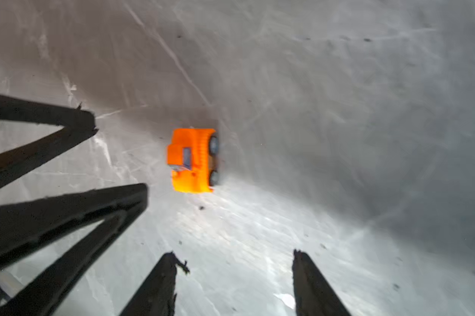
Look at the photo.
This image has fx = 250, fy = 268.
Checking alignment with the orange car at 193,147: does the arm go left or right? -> Left, as far as I can tell.
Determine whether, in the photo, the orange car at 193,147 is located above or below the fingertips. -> In the photo, the orange car at 193,147 is above the fingertips.
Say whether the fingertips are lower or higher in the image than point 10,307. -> In the image, the fingertips appear higher than point 10,307.
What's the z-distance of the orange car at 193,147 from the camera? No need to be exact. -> Roughly 17 centimetres from the viewpoint.
